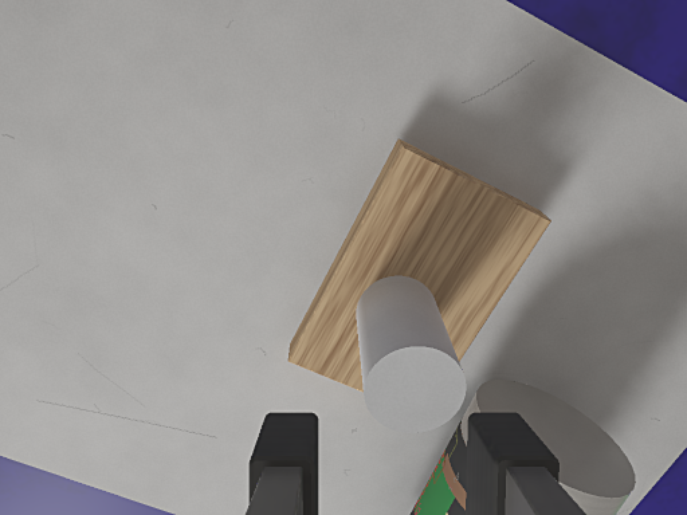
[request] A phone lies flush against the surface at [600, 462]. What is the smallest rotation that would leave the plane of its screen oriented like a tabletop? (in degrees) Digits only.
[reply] 90
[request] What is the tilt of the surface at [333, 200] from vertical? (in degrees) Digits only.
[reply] 90
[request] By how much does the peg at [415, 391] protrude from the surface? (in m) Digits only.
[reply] 0.05
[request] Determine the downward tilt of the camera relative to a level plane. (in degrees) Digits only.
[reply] 68
